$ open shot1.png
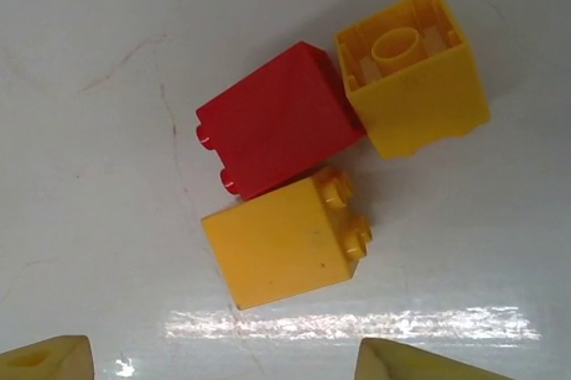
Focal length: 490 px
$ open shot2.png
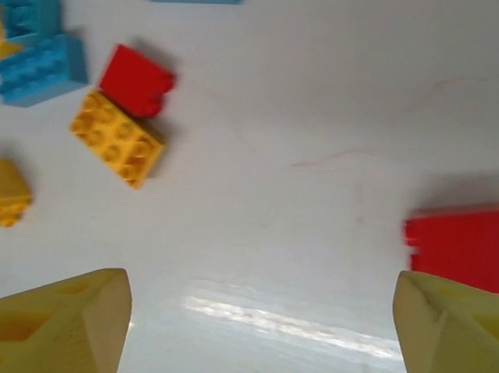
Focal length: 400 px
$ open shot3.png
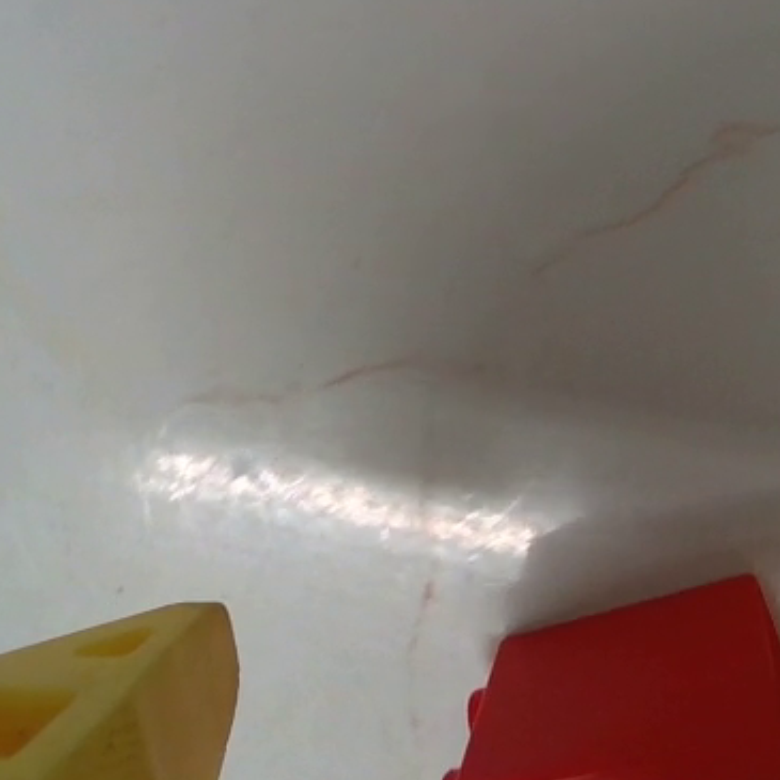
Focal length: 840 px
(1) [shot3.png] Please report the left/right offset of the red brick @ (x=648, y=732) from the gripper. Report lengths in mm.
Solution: Probably 15 mm to the right.
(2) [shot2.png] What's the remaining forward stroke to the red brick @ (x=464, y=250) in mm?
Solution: 51 mm more.
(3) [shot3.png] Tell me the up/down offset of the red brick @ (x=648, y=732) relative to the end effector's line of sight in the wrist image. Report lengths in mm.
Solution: Jog 11 mm down.
